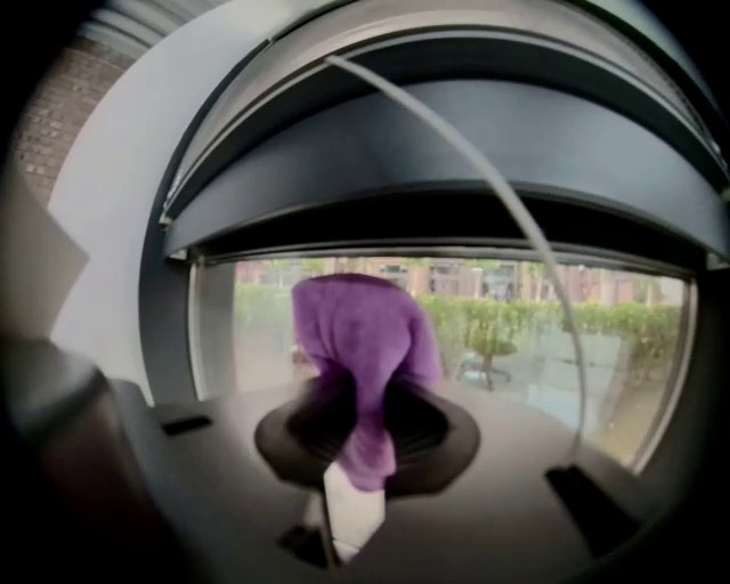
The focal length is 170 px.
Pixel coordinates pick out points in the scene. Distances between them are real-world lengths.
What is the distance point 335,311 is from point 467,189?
0.087 m

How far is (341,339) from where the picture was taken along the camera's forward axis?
94 mm

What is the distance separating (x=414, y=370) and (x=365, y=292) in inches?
2.03

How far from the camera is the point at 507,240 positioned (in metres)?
0.082

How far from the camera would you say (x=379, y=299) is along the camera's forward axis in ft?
0.312

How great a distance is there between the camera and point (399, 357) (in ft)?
0.283

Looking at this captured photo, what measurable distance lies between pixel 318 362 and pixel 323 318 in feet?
0.091

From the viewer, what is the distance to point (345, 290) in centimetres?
9.8

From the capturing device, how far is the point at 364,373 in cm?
8.7

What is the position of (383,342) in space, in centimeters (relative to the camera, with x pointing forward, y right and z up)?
(8.7, 0.8, -2.9)

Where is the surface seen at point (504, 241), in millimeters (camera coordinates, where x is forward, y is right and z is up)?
(83, 80, 27)

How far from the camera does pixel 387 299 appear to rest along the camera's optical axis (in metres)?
0.095

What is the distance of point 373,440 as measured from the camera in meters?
0.086

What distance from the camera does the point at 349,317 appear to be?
9.5cm

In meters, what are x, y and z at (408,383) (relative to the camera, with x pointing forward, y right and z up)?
(0.084, 0.022, -0.051)
